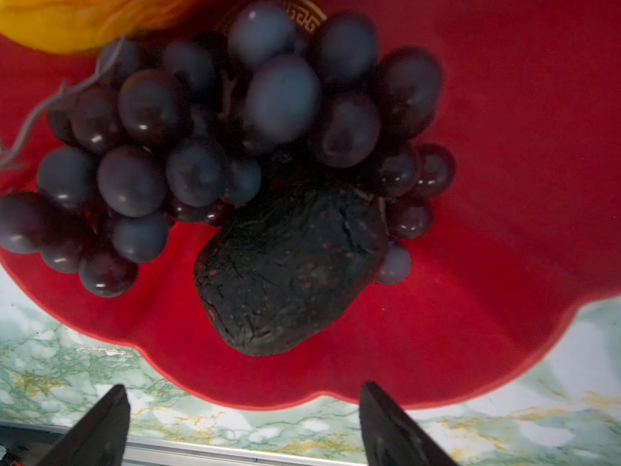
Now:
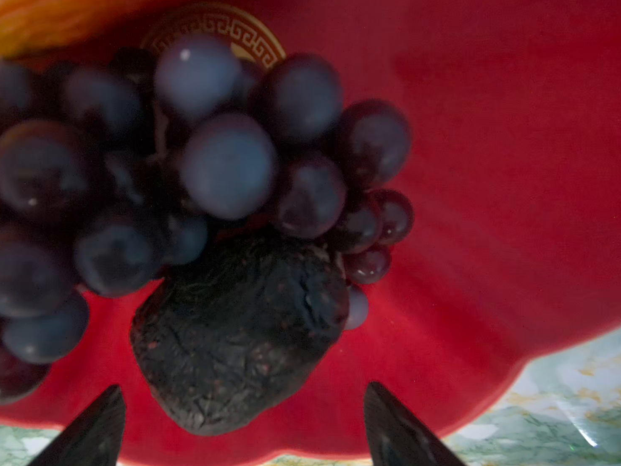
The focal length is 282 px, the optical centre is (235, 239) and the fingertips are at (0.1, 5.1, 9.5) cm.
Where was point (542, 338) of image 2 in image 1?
[595, 282]
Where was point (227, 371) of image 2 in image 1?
[274, 289]
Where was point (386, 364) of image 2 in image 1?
[429, 322]
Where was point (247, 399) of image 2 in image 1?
[291, 313]
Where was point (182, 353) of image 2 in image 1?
[237, 277]
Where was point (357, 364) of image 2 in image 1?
[399, 321]
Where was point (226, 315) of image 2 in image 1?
[274, 242]
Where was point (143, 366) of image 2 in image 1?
[204, 293]
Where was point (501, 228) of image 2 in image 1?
[552, 178]
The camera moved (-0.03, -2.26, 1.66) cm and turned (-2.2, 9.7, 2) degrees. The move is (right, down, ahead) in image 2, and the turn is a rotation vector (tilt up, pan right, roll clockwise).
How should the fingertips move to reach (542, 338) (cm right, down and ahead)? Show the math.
In image 1: (595, 282)
Lens distortion: small
With the camera's turn undone = (595, 282) rotated by (2.2, -9.7, -2) degrees = (491, 255)
Parallax in y = 255 - 338 = -83 px
Pixels from centre = 255 - 239 = 16 px
Depth = (focal length × move down - pixels from centre × move ahead) / parallax = (282 × (-2.26) - 16 × 1.66) / (-83) = (-637.32 - 26.56) / (-83) = -663.88 / (-83) = 8.0 cm
Right of the camera ≈ 8.7 cm
Down from the camera ≈ 2.6 cm
Offset = (right, down, depth) - fingertips = (8.7, 2.6, 8.0) - (0.1, 5.1, 9.5) = (8.6, -2.5, -1.5) cm
Would closing now pinch that exact spot? no
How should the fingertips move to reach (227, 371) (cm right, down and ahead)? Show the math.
In image 1: (274, 289)
Lens distortion: small
With the camera's turn undone = (274, 289) rotated by (2.2, -9.7, -2) degrees = (227, 277)
Parallax in y = 277 - 371 = -94 px
Pixels from centre = 277 - 239 = 38 px
Depth = (focal length × move down - pixels from centre × move ahead) / parallax = (282 × (-2.26) - 38 × 1.66) / (-94) = (-637.32 - 63.08) / (-94) = -700.4 / (-94) = 7.5 cm
Right of the camera ≈ -0.2 cm
Down from the camera ≈ 3.3 cm
Offset = (right, down, depth) - fingertips = (-0.2, 3.3, 7.5) - (0.1, 5.1, 9.5) = (-0.3, -1.8, -2.0) cm
Would closing now pinch that exact spot? no
